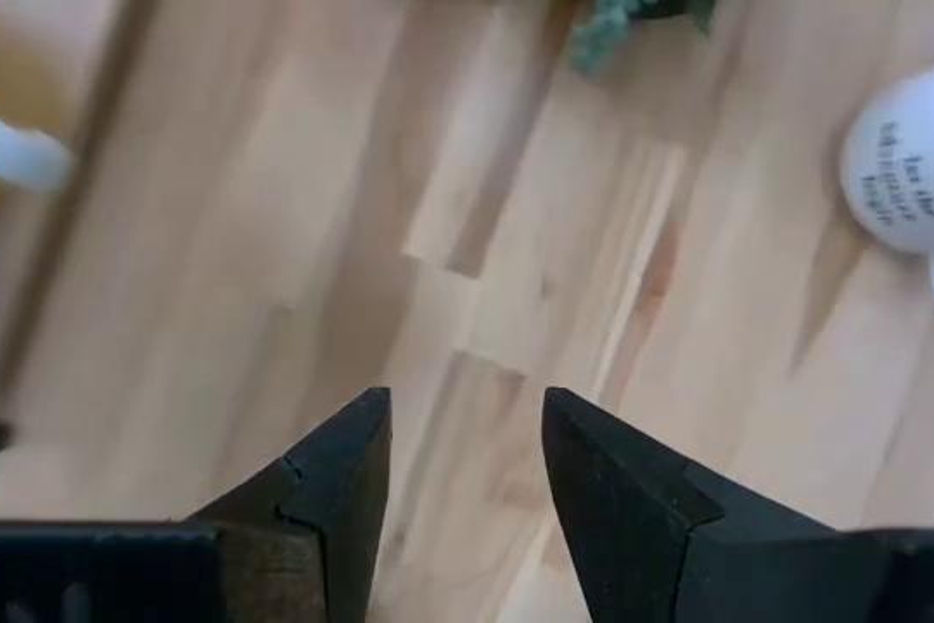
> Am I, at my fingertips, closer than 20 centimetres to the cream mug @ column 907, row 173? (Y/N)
N
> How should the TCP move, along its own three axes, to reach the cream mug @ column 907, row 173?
right 23.2 centimetres, up 2.8 centimetres, forward 19.0 centimetres
